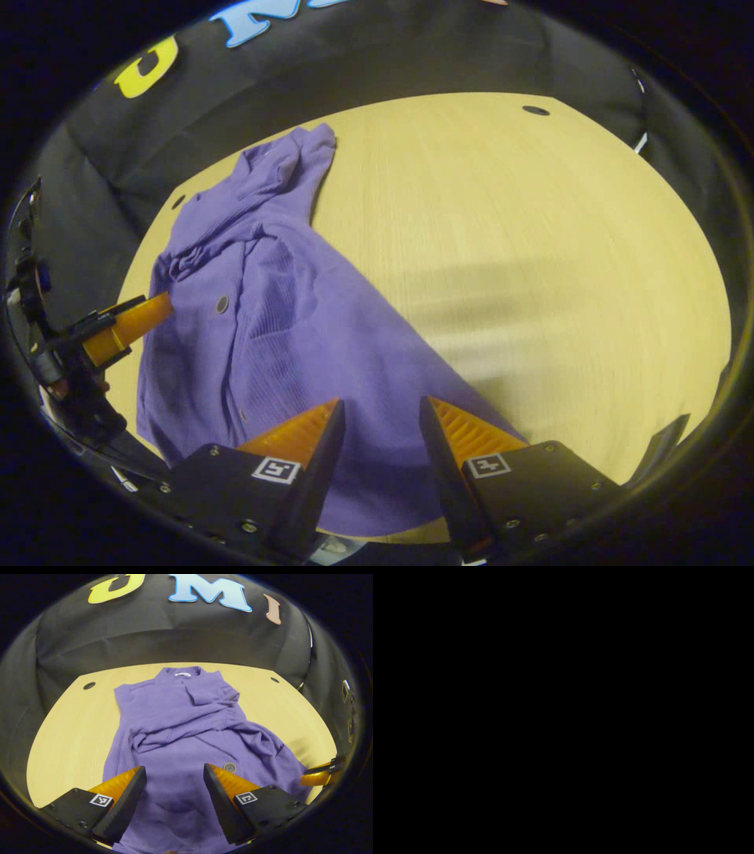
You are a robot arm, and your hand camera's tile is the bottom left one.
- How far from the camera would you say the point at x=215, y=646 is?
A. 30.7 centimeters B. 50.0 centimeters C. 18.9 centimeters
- B
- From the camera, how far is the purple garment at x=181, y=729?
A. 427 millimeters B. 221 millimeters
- B
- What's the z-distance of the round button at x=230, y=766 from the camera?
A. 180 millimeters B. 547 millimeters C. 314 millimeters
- A
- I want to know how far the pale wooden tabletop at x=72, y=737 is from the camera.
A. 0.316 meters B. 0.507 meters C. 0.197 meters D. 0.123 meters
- C
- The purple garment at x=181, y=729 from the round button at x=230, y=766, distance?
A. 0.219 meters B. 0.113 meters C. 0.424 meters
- B
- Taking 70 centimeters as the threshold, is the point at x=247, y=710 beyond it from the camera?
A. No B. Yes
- A
